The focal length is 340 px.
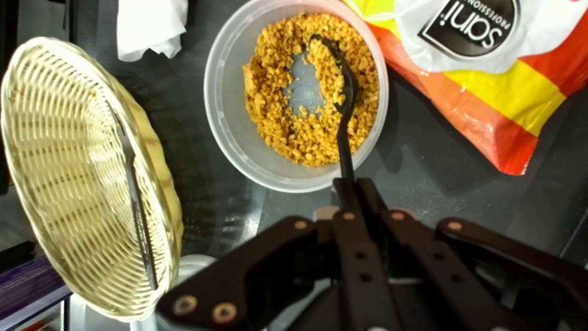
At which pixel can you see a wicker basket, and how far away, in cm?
[60,161], 31.9 cm

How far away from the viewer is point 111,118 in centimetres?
30.9

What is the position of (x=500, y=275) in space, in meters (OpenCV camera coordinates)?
(0.065, 0.035, 0.106)

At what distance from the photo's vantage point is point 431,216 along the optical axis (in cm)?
22.6

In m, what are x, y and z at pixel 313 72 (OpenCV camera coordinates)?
(0.013, -0.061, 0.222)

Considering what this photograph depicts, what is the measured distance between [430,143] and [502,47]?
74 mm

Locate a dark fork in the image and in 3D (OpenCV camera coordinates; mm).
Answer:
(133, 193), at (-138, 24, 290)

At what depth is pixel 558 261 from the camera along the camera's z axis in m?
0.10

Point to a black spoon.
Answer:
(344, 142)

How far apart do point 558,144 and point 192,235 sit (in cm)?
28.5

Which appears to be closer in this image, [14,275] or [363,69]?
[363,69]

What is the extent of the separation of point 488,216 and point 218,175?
0.667 feet

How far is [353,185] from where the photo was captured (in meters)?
0.16

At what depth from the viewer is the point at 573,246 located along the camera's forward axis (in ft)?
0.65

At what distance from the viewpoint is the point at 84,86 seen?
0.30 meters

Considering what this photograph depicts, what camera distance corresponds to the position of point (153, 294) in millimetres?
283

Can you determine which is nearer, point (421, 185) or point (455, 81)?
point (455, 81)

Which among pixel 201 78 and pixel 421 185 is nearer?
pixel 421 185

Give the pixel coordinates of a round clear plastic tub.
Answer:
[285,183]

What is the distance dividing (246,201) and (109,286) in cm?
15.6

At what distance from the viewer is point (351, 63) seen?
0.21m
